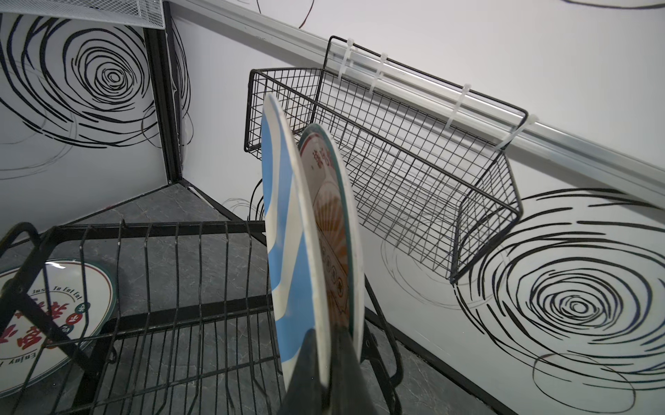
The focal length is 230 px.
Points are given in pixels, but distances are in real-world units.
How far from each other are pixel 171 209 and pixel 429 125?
597mm

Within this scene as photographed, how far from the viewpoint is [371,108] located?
1.143 ft

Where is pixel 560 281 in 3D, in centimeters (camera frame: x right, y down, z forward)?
(34.7, 10.3, 34.0)

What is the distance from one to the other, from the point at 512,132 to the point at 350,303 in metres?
0.29

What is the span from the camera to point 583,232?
0.30 m

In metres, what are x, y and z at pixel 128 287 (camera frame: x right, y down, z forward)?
(-0.354, 0.138, 0.420)

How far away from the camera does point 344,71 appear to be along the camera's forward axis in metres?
0.33

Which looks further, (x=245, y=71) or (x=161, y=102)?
(x=161, y=102)

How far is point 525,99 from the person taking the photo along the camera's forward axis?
275 millimetres

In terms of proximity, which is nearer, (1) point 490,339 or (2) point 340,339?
(2) point 340,339

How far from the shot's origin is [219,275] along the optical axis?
48.4cm

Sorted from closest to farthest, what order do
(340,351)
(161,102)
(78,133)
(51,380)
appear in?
1. (340,351)
2. (51,380)
3. (78,133)
4. (161,102)

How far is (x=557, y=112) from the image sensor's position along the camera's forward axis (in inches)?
10.45

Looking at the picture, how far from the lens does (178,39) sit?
0.53 meters

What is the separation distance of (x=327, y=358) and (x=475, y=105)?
0.31 meters

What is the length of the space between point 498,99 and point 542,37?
0.228 ft

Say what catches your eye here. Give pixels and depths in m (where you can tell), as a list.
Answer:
- blue-and-cream striped plate (283, 223)
- black dish rack (161, 280): 0.445 m
- orange sunburst plate (333, 215)

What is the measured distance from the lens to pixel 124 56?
1.597 feet
